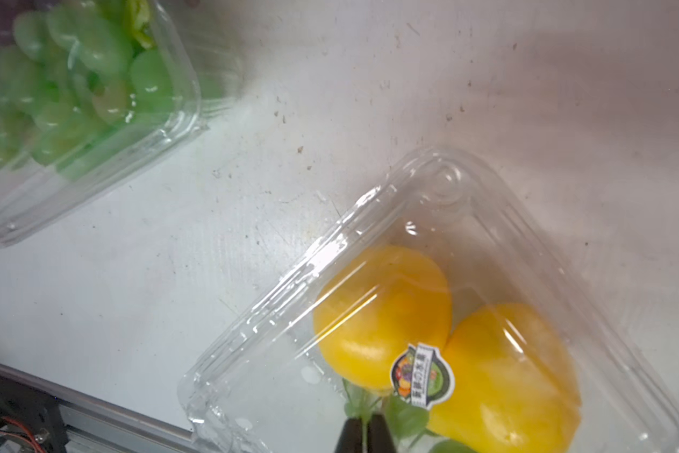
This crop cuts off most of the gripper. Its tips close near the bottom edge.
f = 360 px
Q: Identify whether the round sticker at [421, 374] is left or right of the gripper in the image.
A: Right.
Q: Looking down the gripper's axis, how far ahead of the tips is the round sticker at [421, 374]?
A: 3.7 cm.
